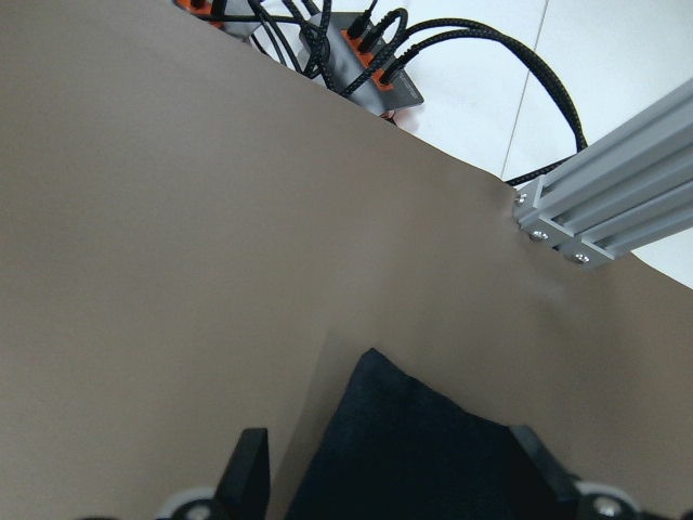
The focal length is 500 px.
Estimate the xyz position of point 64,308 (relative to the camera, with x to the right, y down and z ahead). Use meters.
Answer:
(-0.129, 0.021, 0.230)

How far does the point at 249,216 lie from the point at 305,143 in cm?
5.9

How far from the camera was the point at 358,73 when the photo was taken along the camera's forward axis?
391mm

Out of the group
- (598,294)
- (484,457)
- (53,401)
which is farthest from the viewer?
(598,294)

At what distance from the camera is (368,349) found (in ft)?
0.900

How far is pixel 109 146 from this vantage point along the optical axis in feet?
0.853

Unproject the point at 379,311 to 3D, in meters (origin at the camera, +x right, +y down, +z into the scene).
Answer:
(0.018, 0.027, 0.284)

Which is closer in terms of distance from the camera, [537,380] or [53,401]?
[53,401]

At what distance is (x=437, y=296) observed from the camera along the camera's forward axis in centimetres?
30.0

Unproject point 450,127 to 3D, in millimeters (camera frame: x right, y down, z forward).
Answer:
(91, -119, 443)

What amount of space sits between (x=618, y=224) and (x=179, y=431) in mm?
265

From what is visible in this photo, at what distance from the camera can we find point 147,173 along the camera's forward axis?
0.263 m

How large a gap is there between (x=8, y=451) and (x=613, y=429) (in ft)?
1.051

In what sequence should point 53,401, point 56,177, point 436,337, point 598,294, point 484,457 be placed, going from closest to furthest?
point 53,401
point 56,177
point 484,457
point 436,337
point 598,294

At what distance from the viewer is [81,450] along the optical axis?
0.694 feet

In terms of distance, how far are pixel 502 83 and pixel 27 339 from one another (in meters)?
0.444

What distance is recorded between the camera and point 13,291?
0.225 metres

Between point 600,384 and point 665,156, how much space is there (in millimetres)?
149

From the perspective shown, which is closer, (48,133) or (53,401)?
(53,401)

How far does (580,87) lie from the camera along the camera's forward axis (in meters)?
0.523

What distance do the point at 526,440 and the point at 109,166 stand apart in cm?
23.0

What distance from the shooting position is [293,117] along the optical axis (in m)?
0.302

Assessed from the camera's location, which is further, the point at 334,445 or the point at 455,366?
the point at 455,366
